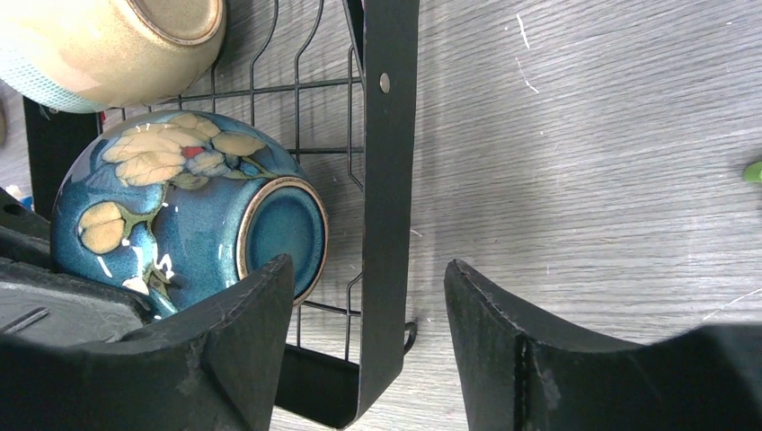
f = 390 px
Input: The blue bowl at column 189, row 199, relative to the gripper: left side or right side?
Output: Left.
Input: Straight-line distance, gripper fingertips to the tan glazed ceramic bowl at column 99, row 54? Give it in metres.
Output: 0.171 metres.
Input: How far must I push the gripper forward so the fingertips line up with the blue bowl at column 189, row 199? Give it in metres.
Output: 0.017 metres.
